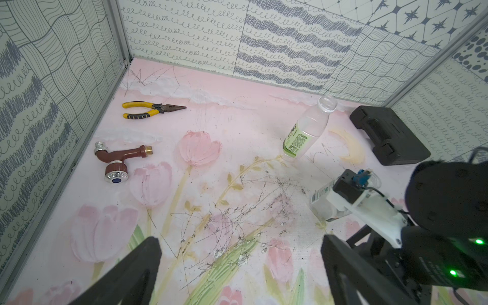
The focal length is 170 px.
For a straight-on approach to the white bottle cap at <328, 103>, what lateral and vertical repositioning does the gripper need first, in mm? Tell me briefly.
Approximately 188 millimeters right and 2 millimeters up.

Along the gripper's pointing direction, how far is the fingertip plane from the brown tap fitting at <116, 169>, in mm? Tell me briefly.
Around 222 millimeters forward.

Gripper needs to go left or right to reach the tall bottle at <309, 127>? Tell me briefly.
Should be right.

Which way is the brown tap fitting at <116, 169> from the gripper, left or right? Tell me briefly.
Left!

